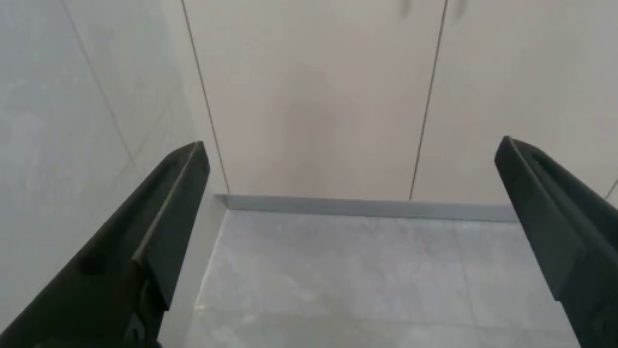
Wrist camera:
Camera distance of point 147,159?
around 58.7 centimetres
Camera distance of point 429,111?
around 67.0 centimetres
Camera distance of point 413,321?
around 74.0 centimetres
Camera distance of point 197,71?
around 66.2 centimetres
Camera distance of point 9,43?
around 35.7 centimetres
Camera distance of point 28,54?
around 37.6 centimetres
